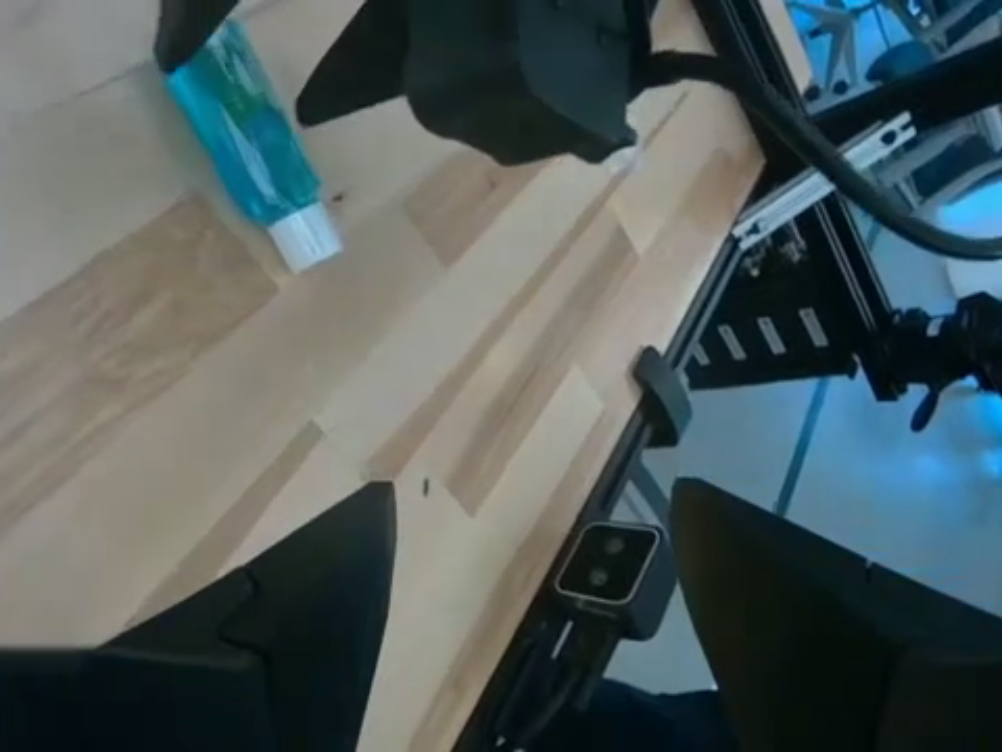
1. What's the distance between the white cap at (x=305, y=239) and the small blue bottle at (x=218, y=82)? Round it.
0.06 m.
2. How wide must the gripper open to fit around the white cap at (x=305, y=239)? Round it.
0.02 m.
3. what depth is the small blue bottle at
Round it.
0.23 m.
